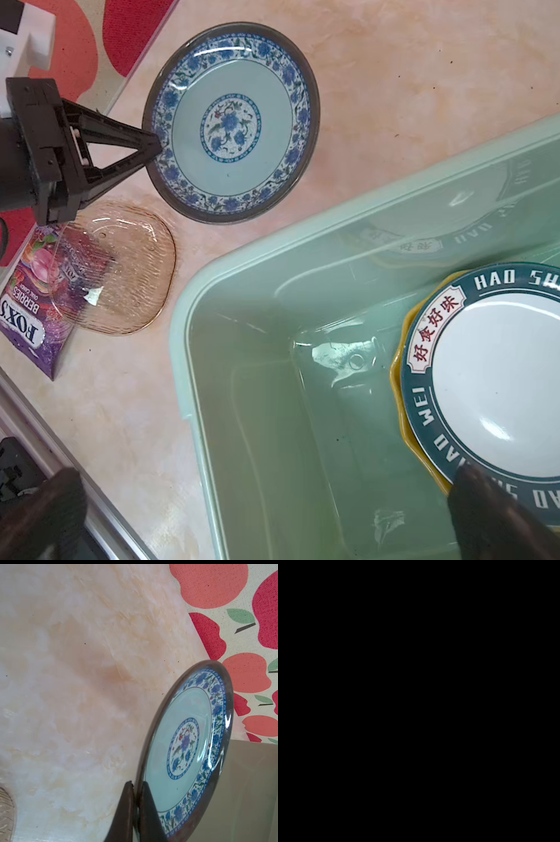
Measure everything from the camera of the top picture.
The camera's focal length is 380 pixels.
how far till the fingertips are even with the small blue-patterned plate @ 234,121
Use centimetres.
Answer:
Approximately 27.2cm
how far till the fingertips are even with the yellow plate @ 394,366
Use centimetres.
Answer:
Approximately 20.2cm
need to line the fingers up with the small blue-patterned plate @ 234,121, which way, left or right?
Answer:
Left
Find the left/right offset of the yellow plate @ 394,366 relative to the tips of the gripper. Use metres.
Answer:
Right by 0.117m
